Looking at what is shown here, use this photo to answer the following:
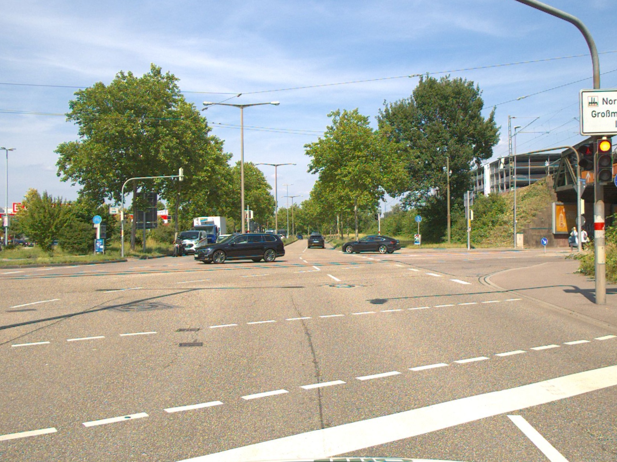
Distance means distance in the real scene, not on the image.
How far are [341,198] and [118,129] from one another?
37.6 meters

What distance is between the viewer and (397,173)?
5681cm

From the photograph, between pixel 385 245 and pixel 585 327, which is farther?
pixel 385 245

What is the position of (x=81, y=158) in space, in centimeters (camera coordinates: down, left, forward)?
(-486, 1593, 4441)

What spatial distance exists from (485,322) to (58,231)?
1858 inches

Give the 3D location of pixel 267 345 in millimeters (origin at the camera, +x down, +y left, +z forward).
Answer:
(1433, 535, 8166)

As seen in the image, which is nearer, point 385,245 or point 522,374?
point 522,374

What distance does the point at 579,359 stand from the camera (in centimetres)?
722

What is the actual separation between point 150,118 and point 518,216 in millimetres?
34101

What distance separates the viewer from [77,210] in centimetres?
5936

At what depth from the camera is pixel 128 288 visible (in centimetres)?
1658

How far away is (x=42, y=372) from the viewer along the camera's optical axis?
6768mm

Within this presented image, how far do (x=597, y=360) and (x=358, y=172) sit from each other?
49314mm

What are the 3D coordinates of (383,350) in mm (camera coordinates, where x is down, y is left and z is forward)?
(1429, -932, 7744)

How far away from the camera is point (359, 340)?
27.8 ft

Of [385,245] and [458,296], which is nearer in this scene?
[458,296]

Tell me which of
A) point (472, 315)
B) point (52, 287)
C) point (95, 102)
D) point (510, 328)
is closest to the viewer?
point (510, 328)

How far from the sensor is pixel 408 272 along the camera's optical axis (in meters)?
22.3

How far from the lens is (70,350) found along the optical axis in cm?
797

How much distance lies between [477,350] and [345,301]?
18.0ft

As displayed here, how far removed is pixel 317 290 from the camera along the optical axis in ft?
50.2

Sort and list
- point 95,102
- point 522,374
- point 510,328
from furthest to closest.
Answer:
point 95,102
point 510,328
point 522,374

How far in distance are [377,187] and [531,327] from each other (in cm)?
5182
